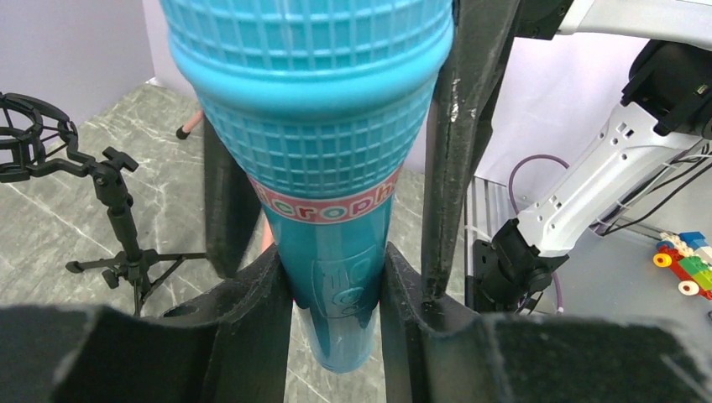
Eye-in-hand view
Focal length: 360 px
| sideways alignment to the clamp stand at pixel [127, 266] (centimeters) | left: 24 |
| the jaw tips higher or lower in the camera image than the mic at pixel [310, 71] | lower |
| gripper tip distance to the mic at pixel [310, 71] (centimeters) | 10 |
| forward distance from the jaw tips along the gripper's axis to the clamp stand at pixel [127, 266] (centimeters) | 11 |
